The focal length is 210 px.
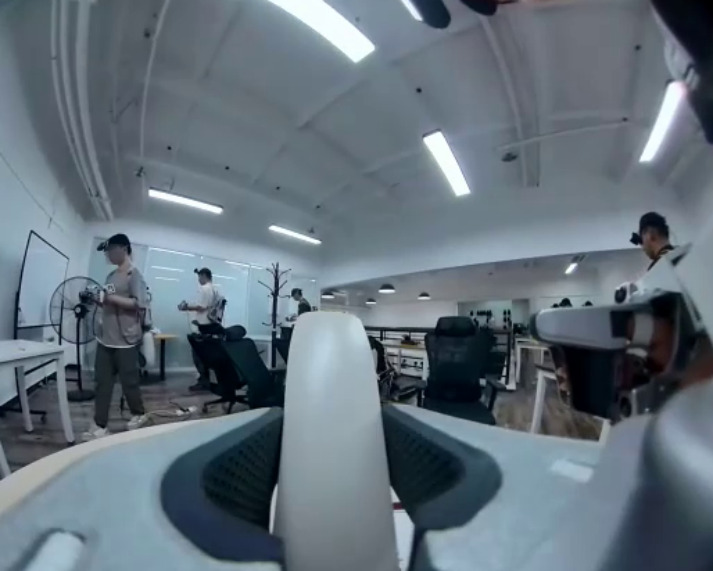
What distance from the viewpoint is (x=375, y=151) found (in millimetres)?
3176

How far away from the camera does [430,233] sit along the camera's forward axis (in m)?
4.312

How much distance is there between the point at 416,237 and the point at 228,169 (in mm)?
3980

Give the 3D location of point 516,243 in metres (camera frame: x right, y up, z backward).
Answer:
(2.820, 0.790, -3.278)

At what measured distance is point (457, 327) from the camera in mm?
1746

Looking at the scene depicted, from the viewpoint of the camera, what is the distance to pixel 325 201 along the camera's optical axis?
4587mm

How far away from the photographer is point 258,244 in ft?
15.390

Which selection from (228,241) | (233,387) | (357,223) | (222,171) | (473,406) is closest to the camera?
(473,406)

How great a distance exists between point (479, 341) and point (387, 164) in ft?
10.370

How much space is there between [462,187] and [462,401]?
2538 millimetres

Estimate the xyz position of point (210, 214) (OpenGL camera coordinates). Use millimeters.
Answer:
(-3094, 1624, -3810)

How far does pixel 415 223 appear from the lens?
4.574 meters

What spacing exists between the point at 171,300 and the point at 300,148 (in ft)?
11.860

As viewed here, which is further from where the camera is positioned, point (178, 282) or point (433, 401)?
point (178, 282)

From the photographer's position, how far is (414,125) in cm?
259.4

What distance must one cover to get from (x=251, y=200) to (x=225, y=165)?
97.7cm

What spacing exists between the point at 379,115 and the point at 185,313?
15.462 feet

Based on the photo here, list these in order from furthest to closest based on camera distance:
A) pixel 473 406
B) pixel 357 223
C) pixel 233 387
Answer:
pixel 357 223
pixel 233 387
pixel 473 406

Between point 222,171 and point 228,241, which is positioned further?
point 228,241

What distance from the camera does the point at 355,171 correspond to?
3640mm

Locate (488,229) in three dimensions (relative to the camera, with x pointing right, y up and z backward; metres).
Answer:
(2.460, 1.073, -3.601)

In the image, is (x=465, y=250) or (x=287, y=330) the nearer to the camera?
(x=287, y=330)

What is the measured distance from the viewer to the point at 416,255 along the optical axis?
4.422 m
